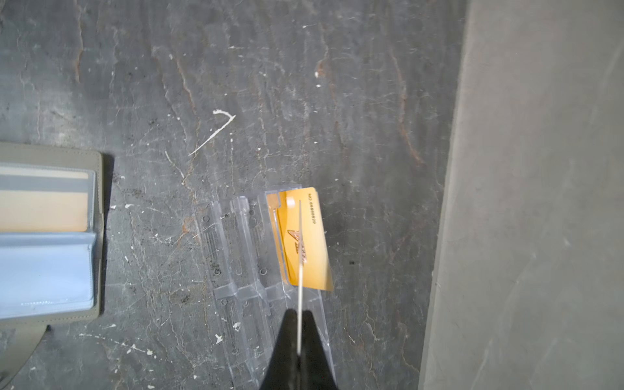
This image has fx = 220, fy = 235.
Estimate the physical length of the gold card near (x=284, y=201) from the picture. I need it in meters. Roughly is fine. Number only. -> 0.08
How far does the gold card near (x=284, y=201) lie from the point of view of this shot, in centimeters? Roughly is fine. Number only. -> 19
